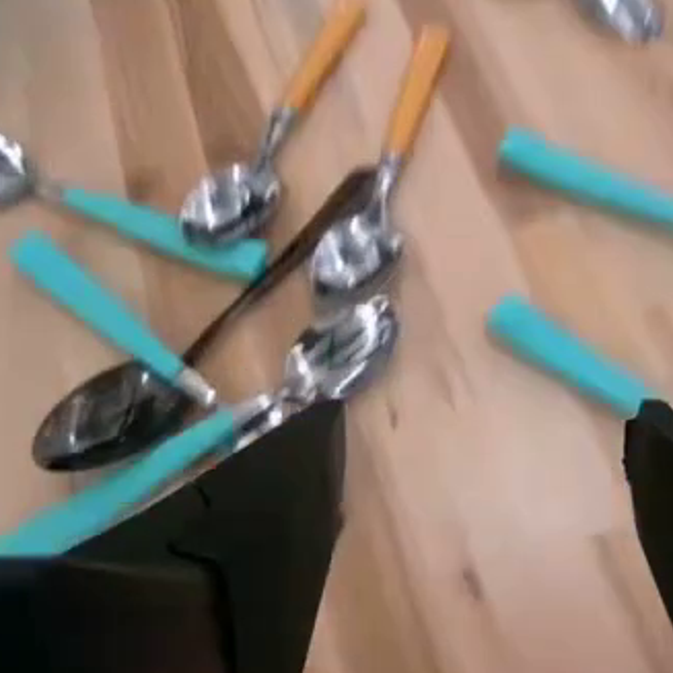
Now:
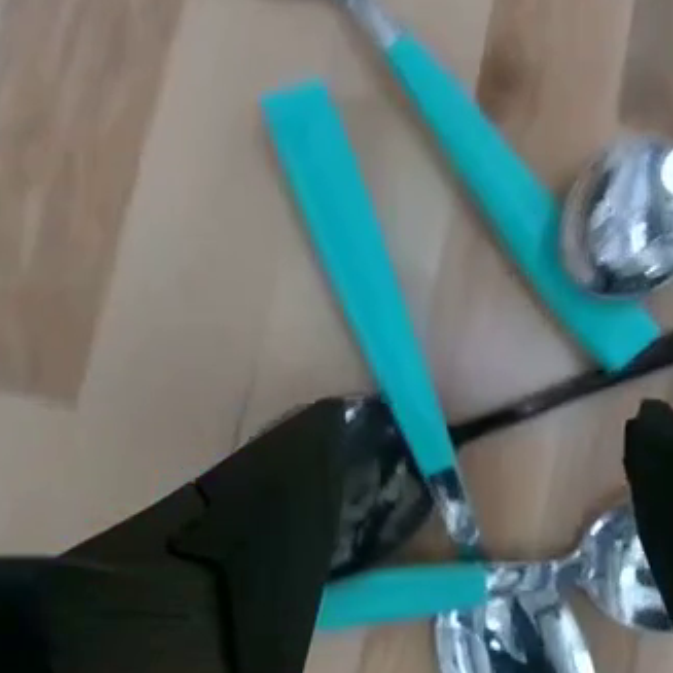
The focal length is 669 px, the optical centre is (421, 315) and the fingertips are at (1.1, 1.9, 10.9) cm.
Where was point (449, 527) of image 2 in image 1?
[203, 404]
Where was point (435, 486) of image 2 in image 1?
[180, 383]
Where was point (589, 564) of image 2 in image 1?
[303, 381]
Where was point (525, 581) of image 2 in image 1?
[258, 407]
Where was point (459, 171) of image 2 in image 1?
[133, 236]
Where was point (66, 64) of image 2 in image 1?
out of view
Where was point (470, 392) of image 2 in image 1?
[187, 333]
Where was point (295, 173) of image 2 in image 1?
[42, 280]
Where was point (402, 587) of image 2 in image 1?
[180, 443]
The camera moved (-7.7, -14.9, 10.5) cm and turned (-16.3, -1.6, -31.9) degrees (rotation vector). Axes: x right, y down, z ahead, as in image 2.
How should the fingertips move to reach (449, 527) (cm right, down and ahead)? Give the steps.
Match in image 1: (203, 404)
Lens distortion: small
Corrected for the turn = (203, 404) rotated by (16.3, 1.6, 31.9) degrees = (255, 95)
Parallax in y = 95 - 527 = -432 px
Pixels from centre = 95 - 315 = -220 px
Depth = (focal length * move down - pixels from centre * move ahead) / parallax = (669 * (-14.9) - (-220) * 10.5) / (-432) = (-9968.1 - (-2310)) / (-432) = -7658.1 / (-432) = 17.7 cm
Right of the camera = (x - centre x) * depth / focal length = (449 - 421) * 17.7 / 669 = 0.7 cm
Down from the camera = (y - centre y) * depth / focal length = (527 - 315) * 17.7 / 669 = 5.6 cm
From the fingertips = (right, down, depth) - fingertips = (0.7, 5.6, 17.7) - (1.1, 1.9, 10.9) = (-0.4, 3.7, 6.8) cm
Between the fingers? no
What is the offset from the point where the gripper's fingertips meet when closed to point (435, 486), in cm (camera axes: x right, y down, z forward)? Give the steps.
Match in image 1: (180, 383)
Lens distortion: small
Corrected for the turn = (180, 383) rotated by (16.3, 1.6, 31.9) degrees = (245, 63)
Parallax in y = 63 - 486 = -423 px
Pixels from centre = 63 - 315 = -252 px
Depth = (focal length * move down - pixels from centre * move ahead) / parallax = (669 * (-14.9) - (-252) * 10.5) / (-423) = (-9968.1 - (-2646)) / (-423) = -7322.1 / (-423) = 17.3 cm
Right of the camera = (x - centre x) * depth / focal length = (435 - 421) * 17.3 / 669 = 0.4 cm
Down from the camera = (y - centre y) * depth / focal length = (486 - 315) * 17.3 / 669 = 4.4 cm
From the fingertips = (right, down, depth) - fingertips = (0.4, 4.4, 17.3) - (1.1, 1.9, 10.9) = (-0.7, 2.5, 6.4) cm
Between the fingers? no
